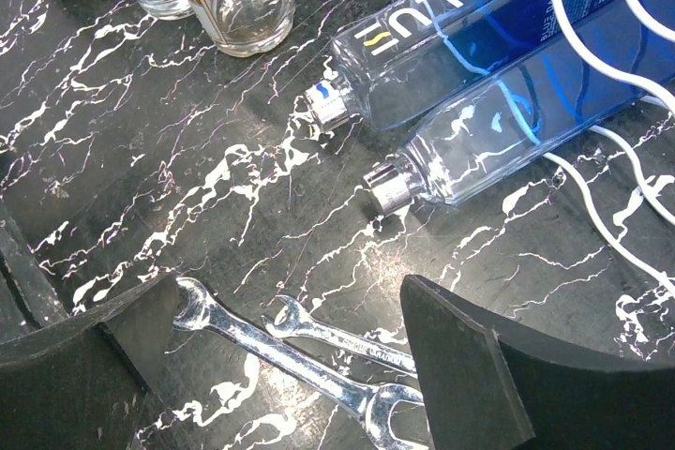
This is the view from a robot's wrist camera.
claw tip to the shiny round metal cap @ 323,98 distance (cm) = 17.6
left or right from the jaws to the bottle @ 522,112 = right
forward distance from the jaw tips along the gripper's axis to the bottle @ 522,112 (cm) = 12.9
